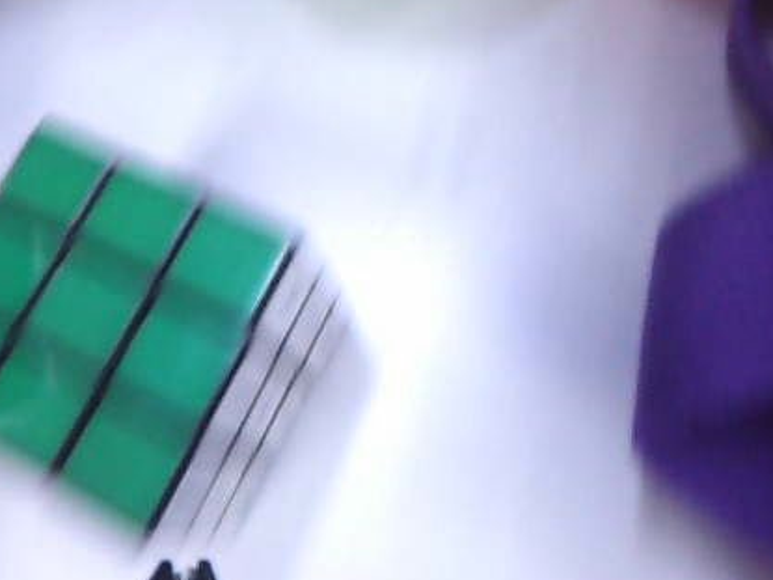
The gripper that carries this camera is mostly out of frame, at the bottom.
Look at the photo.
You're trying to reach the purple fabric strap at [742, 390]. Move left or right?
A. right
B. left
A
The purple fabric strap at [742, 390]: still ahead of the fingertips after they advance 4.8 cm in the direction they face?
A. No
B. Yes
A
